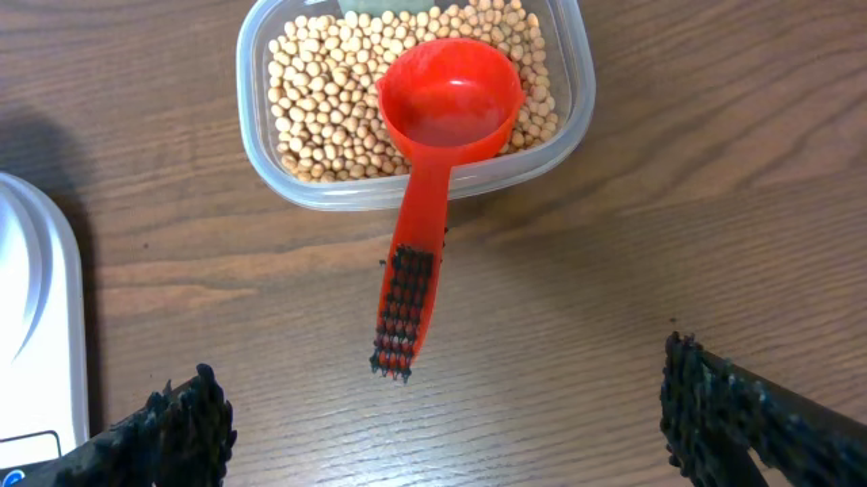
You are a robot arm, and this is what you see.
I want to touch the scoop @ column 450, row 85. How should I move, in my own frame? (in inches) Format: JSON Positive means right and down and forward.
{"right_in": 0.4, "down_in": -2.0, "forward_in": 6.3}
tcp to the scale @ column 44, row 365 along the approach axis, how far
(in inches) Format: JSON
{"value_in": 4.5}
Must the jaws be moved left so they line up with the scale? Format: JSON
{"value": true}
